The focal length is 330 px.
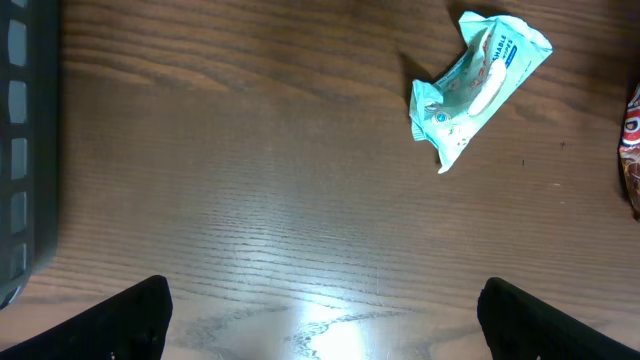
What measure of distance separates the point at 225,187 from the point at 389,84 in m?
0.162

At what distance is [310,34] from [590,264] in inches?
12.83

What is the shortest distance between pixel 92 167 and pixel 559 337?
1.043 ft

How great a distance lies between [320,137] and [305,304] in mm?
149

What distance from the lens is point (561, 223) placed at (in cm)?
29.1

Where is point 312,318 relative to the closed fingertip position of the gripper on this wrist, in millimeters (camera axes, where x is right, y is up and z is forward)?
(-8, -91, 198)

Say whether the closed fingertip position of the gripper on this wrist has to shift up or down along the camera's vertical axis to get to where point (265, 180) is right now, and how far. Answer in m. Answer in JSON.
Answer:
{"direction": "up", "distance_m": 0.034}

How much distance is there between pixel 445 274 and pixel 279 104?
0.688 feet

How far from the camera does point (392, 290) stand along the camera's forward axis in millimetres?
293

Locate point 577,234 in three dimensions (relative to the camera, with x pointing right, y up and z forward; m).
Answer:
(0.232, -0.049, 0.293)

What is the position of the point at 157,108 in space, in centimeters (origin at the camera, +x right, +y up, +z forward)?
(-13.6, 5.9, 26.5)

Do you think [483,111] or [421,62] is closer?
[483,111]

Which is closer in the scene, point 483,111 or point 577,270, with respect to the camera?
point 483,111

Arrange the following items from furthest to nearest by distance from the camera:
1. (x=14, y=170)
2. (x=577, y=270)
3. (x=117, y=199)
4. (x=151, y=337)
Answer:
1. (x=577, y=270)
2. (x=117, y=199)
3. (x=14, y=170)
4. (x=151, y=337)

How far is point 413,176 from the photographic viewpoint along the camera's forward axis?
28.0 centimetres

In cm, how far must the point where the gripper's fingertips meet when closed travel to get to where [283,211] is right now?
18.7

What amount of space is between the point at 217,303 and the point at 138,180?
126 millimetres

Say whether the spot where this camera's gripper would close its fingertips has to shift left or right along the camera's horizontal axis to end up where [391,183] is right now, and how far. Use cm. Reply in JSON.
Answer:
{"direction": "right", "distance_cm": 6.0}

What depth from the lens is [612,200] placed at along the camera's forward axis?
0.953 ft

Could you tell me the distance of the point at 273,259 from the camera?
285 mm

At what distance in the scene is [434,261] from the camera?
0.291m

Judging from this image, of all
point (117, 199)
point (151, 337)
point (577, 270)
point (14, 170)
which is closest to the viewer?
point (151, 337)

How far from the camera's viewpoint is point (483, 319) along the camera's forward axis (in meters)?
0.094

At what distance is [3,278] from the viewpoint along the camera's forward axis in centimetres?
21.6

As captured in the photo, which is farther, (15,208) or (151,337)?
(15,208)

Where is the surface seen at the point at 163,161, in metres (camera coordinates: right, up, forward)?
(-0.133, 0.016, 0.270)

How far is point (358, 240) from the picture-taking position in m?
0.285
